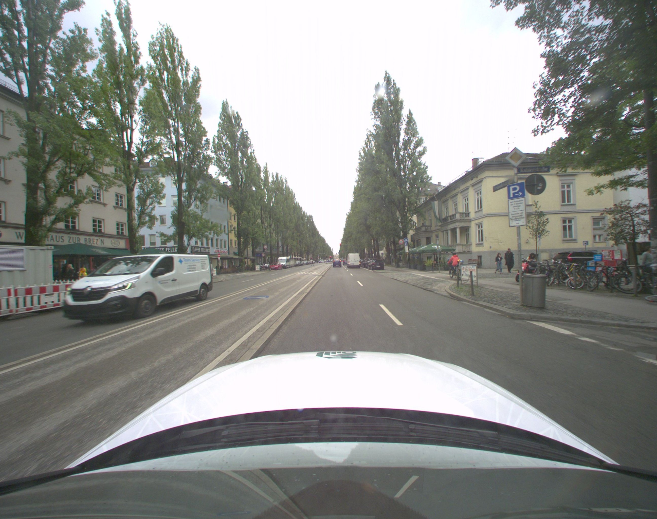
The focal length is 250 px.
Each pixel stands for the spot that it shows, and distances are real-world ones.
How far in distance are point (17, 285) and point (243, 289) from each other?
7781 millimetres

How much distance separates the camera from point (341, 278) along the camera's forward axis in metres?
19.2

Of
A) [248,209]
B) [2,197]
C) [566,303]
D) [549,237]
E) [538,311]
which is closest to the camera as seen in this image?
[538,311]

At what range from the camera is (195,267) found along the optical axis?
9924 millimetres

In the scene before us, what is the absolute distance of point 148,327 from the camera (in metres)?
5.65

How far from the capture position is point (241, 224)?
136 ft

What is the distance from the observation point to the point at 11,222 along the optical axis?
1695 cm

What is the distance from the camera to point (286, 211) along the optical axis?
69.9m

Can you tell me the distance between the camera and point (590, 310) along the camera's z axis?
20.6 feet

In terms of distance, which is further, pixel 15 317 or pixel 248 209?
pixel 248 209

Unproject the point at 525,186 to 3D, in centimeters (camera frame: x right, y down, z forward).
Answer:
(545, -200, 697)

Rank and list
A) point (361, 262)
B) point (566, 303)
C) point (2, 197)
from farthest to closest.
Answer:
1. point (361, 262)
2. point (2, 197)
3. point (566, 303)

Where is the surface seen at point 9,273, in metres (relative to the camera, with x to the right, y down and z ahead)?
(-11.16, 0.52, 8.48)

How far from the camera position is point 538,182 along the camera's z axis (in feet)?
22.8

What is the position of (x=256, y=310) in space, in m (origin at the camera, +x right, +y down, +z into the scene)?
(-2.19, 1.49, 7.07)

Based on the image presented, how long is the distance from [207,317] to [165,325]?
37.1 inches

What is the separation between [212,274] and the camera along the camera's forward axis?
11.2 metres

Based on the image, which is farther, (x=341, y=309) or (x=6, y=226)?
(x=6, y=226)

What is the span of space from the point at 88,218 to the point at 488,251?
39.0 metres

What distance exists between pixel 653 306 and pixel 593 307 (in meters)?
1.26

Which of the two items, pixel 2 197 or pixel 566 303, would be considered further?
pixel 2 197

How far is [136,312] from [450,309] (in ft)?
30.3

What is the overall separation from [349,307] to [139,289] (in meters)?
6.21
